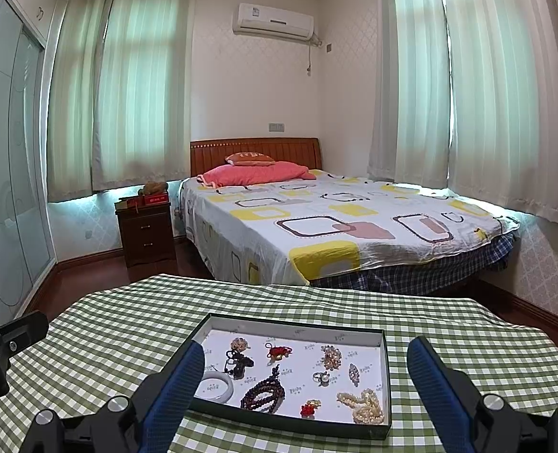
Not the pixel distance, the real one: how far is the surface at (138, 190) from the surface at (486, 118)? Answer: 2.71 m
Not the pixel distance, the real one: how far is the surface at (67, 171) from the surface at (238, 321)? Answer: 2.40 m
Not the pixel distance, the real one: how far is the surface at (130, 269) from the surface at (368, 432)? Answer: 2.32 m
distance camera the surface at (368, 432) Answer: 0.27 m
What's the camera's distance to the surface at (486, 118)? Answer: 1.34 m
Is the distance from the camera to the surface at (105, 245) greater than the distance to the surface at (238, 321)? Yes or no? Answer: yes
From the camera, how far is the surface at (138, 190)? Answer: 2.41 m
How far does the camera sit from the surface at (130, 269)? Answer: 2.17 m
